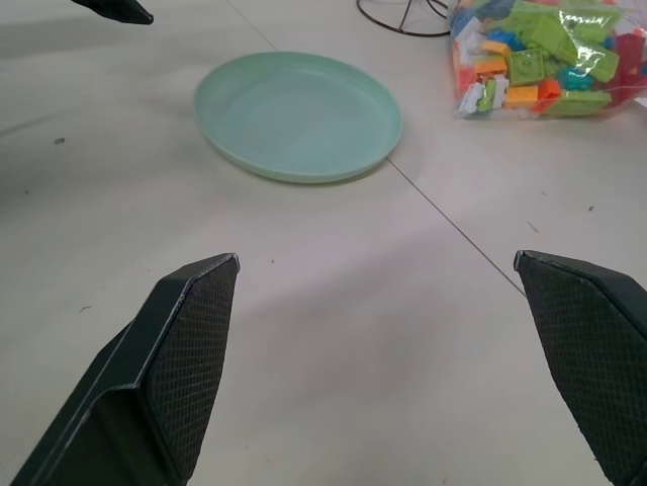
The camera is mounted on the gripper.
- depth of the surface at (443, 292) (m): 0.287
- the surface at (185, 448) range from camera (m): 0.068
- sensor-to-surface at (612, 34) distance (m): 0.422
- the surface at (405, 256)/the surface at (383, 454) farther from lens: surface at (405, 256)
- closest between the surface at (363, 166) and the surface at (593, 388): surface at (593, 388)
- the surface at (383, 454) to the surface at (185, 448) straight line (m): 0.169
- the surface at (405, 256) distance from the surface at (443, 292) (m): 0.038
